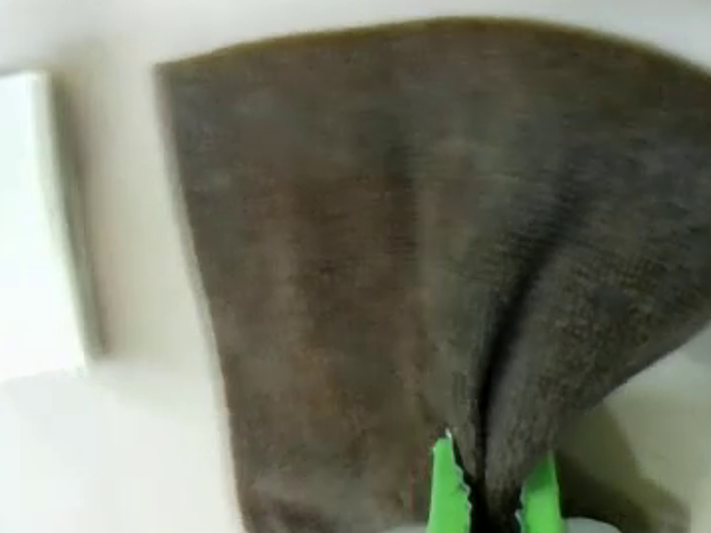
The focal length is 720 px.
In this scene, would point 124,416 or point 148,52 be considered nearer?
point 148,52

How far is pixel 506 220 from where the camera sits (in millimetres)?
137

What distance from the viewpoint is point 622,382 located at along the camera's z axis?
132 millimetres

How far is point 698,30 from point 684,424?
85 millimetres

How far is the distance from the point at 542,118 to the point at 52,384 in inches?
9.49

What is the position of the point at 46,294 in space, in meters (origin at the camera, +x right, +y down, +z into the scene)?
(-0.108, 0.009, 0.240)

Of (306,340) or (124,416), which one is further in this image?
(124,416)

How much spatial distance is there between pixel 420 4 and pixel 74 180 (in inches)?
5.62

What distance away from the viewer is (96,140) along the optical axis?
8.94 inches

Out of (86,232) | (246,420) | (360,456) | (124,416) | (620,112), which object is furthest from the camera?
(124,416)

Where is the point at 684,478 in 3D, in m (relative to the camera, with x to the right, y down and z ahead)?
(0.075, 0.050, 0.152)

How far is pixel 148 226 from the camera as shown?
225mm

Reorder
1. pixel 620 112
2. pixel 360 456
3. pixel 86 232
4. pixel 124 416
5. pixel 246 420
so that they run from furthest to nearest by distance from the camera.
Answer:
pixel 124 416 > pixel 86 232 > pixel 246 420 > pixel 360 456 > pixel 620 112

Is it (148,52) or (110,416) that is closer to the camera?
(148,52)

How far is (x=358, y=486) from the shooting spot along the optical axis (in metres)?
0.191

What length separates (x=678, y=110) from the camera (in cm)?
12.3

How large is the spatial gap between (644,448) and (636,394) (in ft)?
0.046

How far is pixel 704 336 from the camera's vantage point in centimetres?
14.1

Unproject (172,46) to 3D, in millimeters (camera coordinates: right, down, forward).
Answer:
(-53, -62, 198)

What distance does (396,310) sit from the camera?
0.169 m

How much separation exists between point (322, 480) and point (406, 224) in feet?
0.262

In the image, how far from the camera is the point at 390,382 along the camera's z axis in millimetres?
175

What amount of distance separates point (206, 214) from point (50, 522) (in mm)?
237
